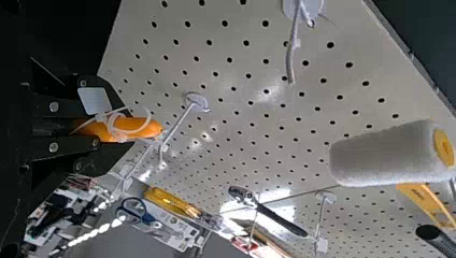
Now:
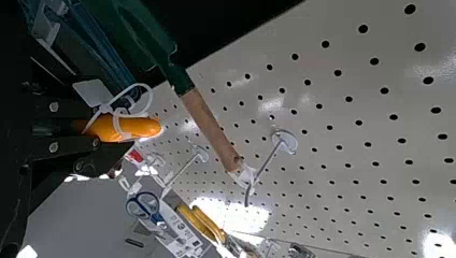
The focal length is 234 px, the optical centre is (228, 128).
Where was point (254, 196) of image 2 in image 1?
[214, 167]
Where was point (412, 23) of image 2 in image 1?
out of view
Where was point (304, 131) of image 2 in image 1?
[203, 86]
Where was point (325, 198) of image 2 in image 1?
[259, 142]
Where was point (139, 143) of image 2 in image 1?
hidden
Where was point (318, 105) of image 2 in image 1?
[197, 58]
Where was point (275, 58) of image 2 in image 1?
[144, 32]
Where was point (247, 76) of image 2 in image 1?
[139, 57]
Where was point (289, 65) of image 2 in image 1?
[155, 32]
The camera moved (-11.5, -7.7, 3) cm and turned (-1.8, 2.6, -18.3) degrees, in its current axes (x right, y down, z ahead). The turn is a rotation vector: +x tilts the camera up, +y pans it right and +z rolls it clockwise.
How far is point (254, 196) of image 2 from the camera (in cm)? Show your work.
Match in image 1: (214, 167)
Lens distortion: small
Without the rotation = (214, 167) rotated by (1.8, -2.6, 18.3) degrees = (193, 152)
Disparity in x = 193 − 254 = -61 px
Pixels from centre = 193 − 228 = -35 px
Depth = (focal length × move right − pixels from centre × move ahead) / disparity = (234 × (-11.5) − (-35) × 3) / (-61) = (-2691 − (-105)) / (-61) = -2586 / (-61) = 42.4 cm
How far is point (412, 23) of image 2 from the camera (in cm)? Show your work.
Match in image 1: out of view, so can't triangulate
Depth by eye ≈ 16.3 cm
